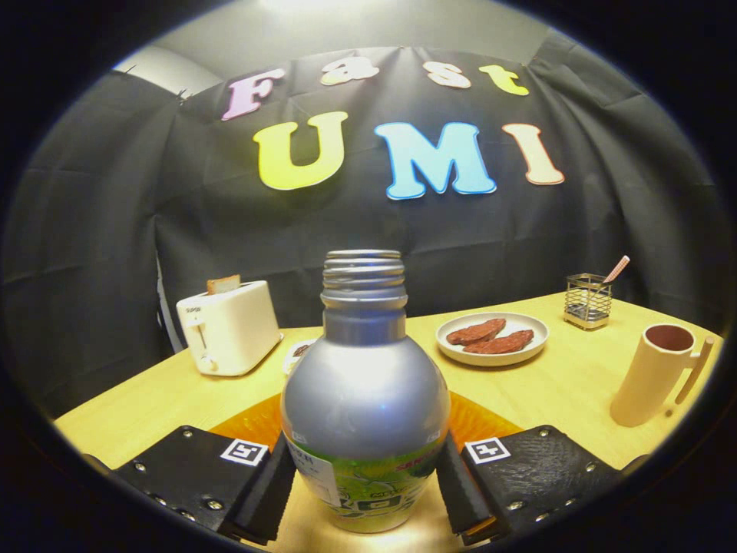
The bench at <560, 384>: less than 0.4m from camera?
yes
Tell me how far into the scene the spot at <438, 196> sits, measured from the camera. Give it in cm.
67.5cm
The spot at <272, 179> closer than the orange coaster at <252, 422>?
no
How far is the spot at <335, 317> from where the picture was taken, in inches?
3.2in
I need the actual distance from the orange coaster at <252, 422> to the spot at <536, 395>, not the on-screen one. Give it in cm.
28.3cm
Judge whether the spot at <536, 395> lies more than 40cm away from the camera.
no
